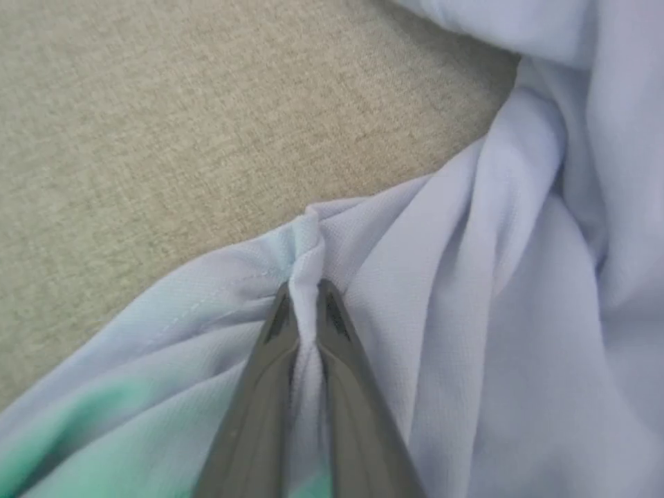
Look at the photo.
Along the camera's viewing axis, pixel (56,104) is 11.3 centimetres out.
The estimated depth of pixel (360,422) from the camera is 6.2 centimetres.
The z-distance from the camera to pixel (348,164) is 12.5 centimetres.
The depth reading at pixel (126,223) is 10.5 centimetres.
